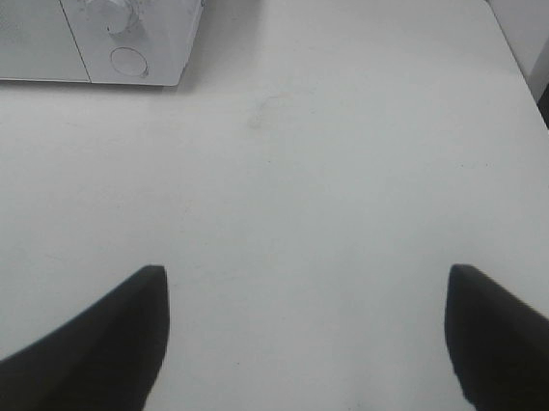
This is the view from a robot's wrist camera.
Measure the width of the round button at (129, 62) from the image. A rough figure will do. 0.03 meters
